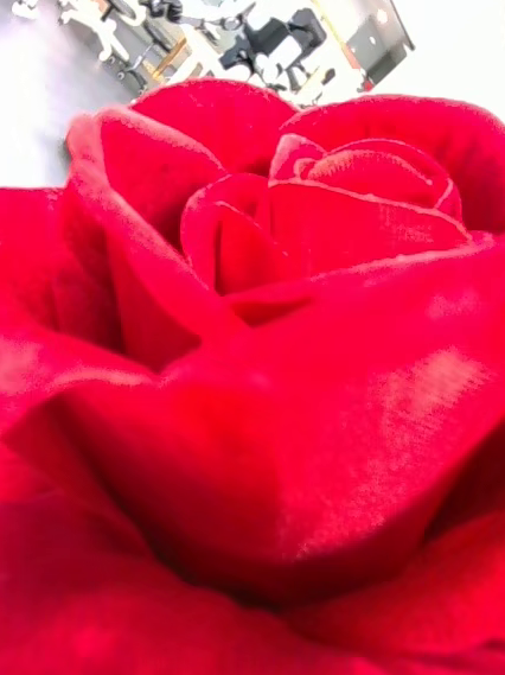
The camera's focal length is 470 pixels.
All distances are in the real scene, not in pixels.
How long would a straight line from the spot at (358,31) to the spot at (435,36) be?
0.96 metres
Does the gap between the lens and the spot at (299,10) exceed 1 metre?
Yes
How much further from the camera does the spot at (381,6) appear to be than the spot at (120,56)?
0.96 metres
Tell me whether the spot at (435,36) is closer to the camera than the spot at (36,164).
No
What distance is the spot at (358,31) from the camera at?
5.55 metres
What's the length of the vector from the spot at (120,56) to the spot at (36,164)?
2.70 metres
Please tell me the depth of the spot at (287,10) as seen from the camera.
2.26 metres
What is the Euclidean distance between the spot at (287,10) and the spot at (299,10)?
0.06 metres
